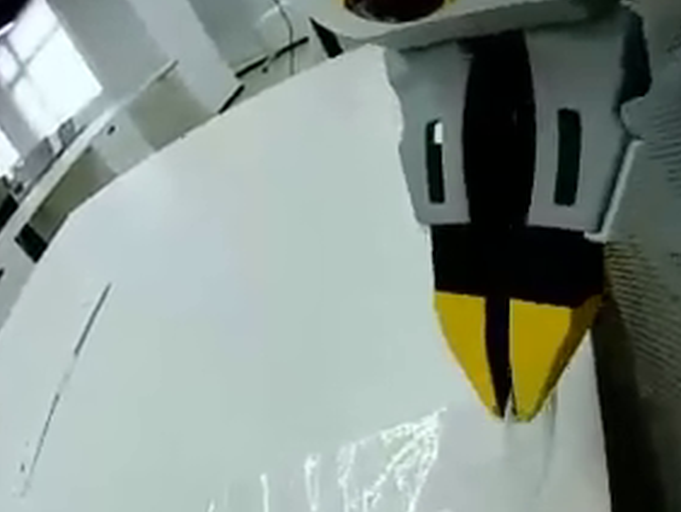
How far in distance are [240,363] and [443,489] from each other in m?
0.194

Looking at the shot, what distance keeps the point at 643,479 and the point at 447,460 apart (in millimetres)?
92

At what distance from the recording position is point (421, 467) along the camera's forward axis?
22.8cm

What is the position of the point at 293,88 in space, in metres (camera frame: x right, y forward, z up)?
(-0.094, 0.850, 0.285)

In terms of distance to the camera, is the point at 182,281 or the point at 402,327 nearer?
the point at 402,327

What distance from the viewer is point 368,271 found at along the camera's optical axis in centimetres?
35.9

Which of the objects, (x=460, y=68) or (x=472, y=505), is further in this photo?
(x=472, y=505)

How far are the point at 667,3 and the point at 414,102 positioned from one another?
5.81 inches

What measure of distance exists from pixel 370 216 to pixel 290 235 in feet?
0.275

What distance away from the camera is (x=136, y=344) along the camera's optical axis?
490 mm

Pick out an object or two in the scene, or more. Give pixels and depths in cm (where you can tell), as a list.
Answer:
- clear resealable bag [358,510]
- white table [204,472]: 31.0 cm

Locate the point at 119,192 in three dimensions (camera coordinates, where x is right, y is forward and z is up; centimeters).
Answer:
(-49.4, 104.9, 15.0)

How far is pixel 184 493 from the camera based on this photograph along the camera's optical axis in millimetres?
306

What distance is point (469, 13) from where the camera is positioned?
0.119 m

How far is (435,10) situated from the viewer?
11.0 cm

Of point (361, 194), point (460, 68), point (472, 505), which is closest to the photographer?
point (460, 68)

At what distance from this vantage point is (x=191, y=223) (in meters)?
0.626

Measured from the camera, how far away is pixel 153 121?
3.451 meters
